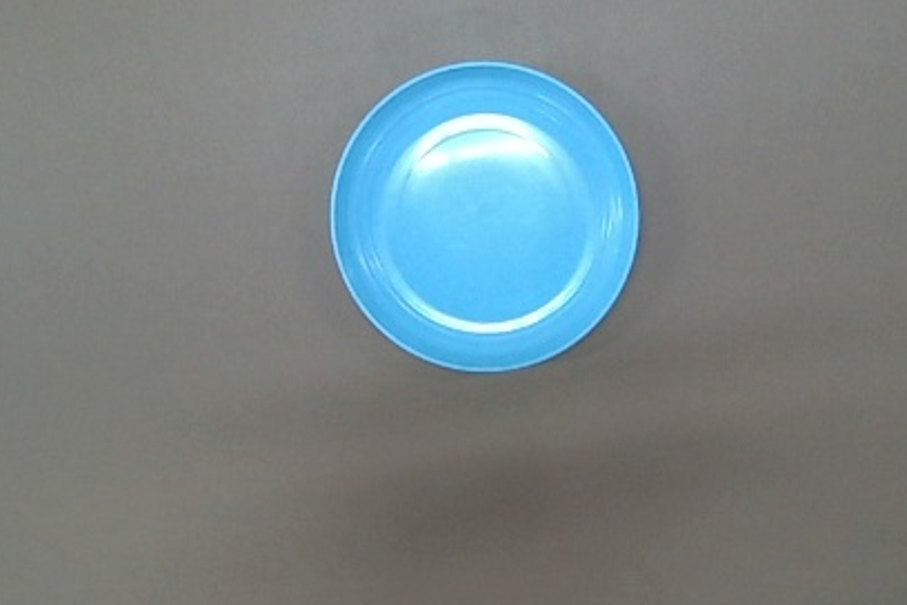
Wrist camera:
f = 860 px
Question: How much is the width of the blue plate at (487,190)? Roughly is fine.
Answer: 197 millimetres.

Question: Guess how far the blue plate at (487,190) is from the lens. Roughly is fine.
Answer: 565 millimetres.

